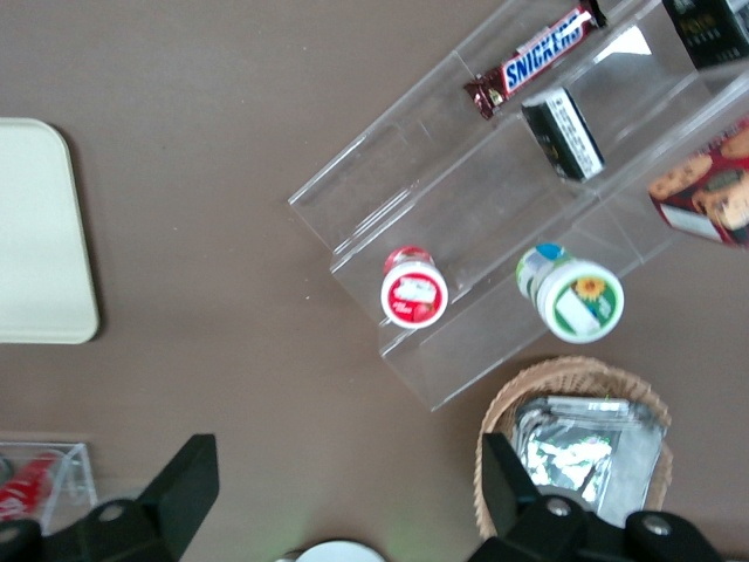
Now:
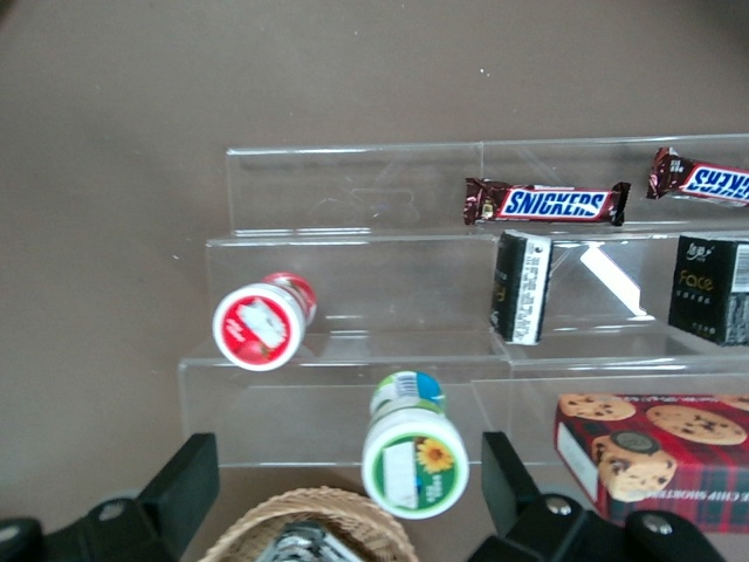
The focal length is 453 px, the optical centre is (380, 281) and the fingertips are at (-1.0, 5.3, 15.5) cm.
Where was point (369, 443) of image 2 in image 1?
[542, 311]
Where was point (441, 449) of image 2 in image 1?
[591, 280]
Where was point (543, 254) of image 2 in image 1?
[564, 102]
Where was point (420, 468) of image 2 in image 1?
[586, 301]
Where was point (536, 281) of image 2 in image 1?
[573, 124]
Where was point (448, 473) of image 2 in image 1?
[606, 291]
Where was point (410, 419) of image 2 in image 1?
[557, 278]
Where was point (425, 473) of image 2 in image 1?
[592, 302]
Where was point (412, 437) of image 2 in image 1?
[567, 287]
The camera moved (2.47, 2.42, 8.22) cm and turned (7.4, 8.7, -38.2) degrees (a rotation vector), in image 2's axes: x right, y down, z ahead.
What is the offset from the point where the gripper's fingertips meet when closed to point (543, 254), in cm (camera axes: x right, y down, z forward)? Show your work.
Match in image 1: (564, 102)
Lens distortion: small
Corrected for the turn = (564, 102) rotated by (-7.4, -8.7, 38.2) degrees = (535, 288)
Disparity in y = 288 - 254 = 34 px
Pixels from centre = 288 - 281 = 7 px
Depth = (focal length × move down - pixels from centre × move ahead) / disparity = (453 × 2.42 - 7 × 8.22) / 34 = (1096.26 - 57.54) / 34 = 1038.72 / 34 = 30.6 cm
Right of the camera = (x - centre x) × depth / focal length = (543 - 380) × 30.6 / 453 = 11.0 cm
Down from the camera = (y - centre y) × depth / focal length = (254 - 281) × 30.6 / 453 = -1.8 cm
Offset = (right, down, depth) - fingertips = (11.0, -1.8, 30.6) - (-1.0, 5.3, 15.5) = (12.0, -7.1, 15.1) cm
Would closing now pinch that exact spot? no
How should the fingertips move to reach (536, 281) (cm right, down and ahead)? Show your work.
Match in image 1: (573, 124)
Lens distortion: small
Corrected for the turn = (573, 124) rotated by (-7.4, -8.7, 38.2) degrees = (530, 309)
Disparity in y = 309 - 281 = 28 px
Pixels from centre = 309 - 281 = 28 px
Depth = (focal length × move down - pixels from centre × move ahead) / disparity = (453 × 2.42 - 28 × 8.22) / 28 = (1096.26 - 230.16) / 28 = 866.1 / 28 = 30.9 cm
Right of the camera = (x - centre x) × depth / focal length = (536 - 380) × 30.9 / 453 = 10.6 cm
Down from the camera = (y - centre y) × depth / focal length = (281 - 281) × 30.9 / 453 = 0.0 cm
Offset = (right, down, depth) - fingertips = (10.6, 0.0, 30.9) - (-1.0, 5.3, 15.5) = (11.6, -5.3, 15.4) cm
Would closing now pinch that exact spot? no
